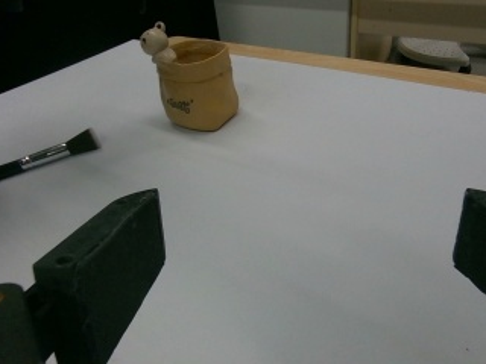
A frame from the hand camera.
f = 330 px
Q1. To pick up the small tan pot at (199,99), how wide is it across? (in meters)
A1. Just about 0.08 m.

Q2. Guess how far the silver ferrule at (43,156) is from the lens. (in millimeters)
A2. Estimated at 337 mm.

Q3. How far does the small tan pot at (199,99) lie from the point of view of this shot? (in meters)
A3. About 0.33 m.

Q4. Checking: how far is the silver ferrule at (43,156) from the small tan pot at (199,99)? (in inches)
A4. Estimated: 7 in.

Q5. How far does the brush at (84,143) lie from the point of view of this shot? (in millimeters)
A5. That's 348 mm.

